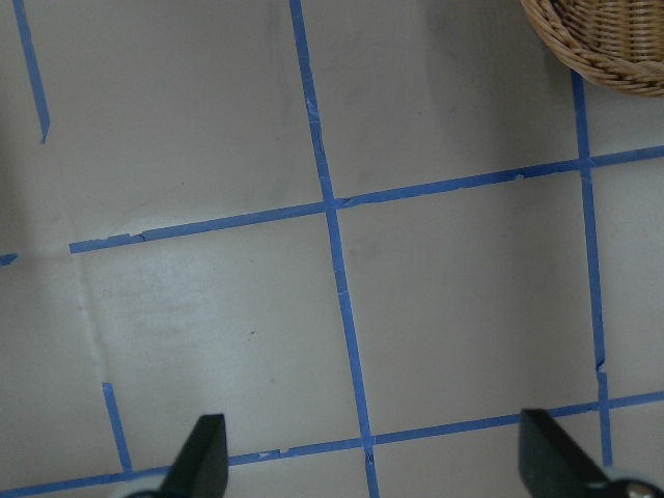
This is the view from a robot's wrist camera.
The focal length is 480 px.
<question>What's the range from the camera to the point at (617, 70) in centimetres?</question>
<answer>35.0</answer>
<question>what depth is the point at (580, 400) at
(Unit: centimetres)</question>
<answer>47.1</answer>
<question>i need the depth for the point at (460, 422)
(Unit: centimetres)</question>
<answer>47.5</answer>
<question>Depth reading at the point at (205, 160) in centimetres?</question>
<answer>43.7</answer>
